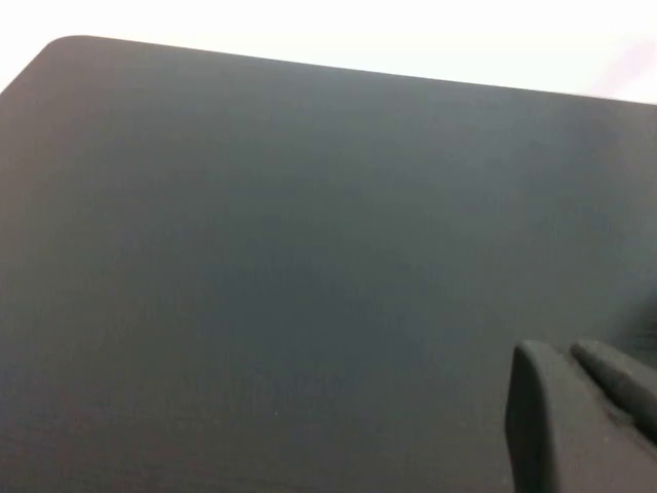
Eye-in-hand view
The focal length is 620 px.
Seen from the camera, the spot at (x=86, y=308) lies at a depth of 34.9 cm.
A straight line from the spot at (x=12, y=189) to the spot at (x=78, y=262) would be 10.1 cm long.
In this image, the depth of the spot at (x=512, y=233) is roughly 41.1 cm.
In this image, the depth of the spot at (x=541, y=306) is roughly 36.1 cm.
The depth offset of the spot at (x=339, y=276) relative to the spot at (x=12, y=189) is -5.9 cm.
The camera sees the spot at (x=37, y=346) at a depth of 32.8 cm.
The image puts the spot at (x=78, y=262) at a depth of 37.7 cm.
